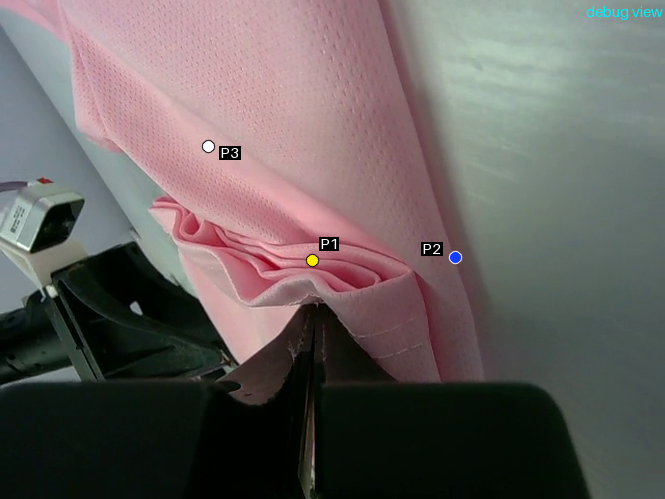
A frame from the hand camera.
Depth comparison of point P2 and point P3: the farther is point P3.
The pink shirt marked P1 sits 124 mm from the camera.
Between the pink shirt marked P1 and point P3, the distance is 53 mm.
